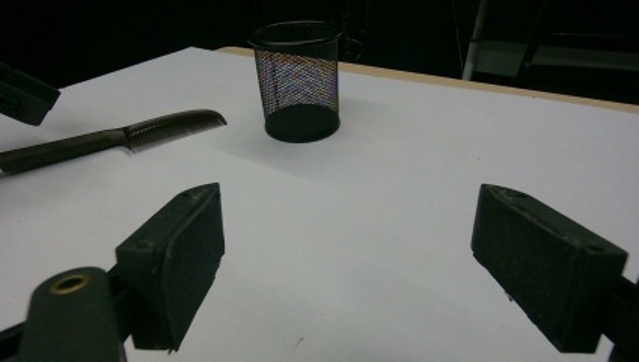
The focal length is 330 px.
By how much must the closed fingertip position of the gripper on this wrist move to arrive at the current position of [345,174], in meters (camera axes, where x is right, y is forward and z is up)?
(0.015, 0.176, 0.014)

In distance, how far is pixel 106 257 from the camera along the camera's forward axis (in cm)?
22.3

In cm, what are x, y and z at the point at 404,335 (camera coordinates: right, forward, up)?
(4.5, 17.1, -8.1)

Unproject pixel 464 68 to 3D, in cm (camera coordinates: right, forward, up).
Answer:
(71.4, 158.5, 54.8)

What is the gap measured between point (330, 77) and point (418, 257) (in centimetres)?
18.5

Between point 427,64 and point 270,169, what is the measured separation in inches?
72.61

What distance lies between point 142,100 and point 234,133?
177 mm

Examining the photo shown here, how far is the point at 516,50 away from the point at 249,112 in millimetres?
1504

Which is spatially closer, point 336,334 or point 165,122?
point 336,334

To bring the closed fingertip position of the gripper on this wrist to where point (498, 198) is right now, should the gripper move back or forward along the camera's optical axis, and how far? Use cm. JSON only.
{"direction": "back", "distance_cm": 2.7}

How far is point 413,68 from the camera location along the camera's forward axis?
1941 millimetres

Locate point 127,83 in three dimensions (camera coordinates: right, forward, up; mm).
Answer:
(-289, 492, 148)

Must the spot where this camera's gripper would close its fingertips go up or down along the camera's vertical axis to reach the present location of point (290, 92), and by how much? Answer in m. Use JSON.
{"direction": "up", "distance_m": 0.090}

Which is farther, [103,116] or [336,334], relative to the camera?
[103,116]

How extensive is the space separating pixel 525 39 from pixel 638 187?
1.562 metres

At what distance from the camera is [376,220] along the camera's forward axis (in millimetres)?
240

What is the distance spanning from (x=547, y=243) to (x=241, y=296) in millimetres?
166

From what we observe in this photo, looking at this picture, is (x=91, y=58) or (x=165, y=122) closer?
(x=165, y=122)

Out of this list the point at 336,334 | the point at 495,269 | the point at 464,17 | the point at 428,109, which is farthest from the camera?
the point at 464,17

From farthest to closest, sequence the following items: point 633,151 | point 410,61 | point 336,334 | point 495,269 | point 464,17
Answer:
point 410,61
point 464,17
point 633,151
point 336,334
point 495,269

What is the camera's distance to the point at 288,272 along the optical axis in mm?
207

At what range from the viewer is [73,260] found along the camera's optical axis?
22.2 centimetres

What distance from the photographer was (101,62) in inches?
46.24

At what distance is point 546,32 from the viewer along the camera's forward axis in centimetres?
81.7

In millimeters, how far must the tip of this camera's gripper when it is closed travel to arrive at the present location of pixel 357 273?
105

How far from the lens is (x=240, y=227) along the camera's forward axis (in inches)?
9.53

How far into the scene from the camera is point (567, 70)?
3.425 feet
